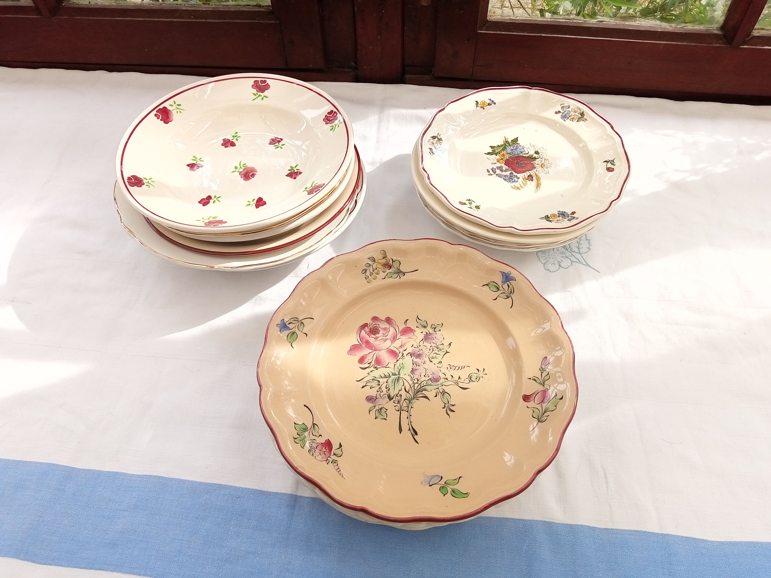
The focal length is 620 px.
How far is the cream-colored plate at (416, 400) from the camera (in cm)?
49.7
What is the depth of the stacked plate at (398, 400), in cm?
49.7
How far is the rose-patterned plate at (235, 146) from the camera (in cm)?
63.8
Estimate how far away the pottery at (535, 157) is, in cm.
62.7
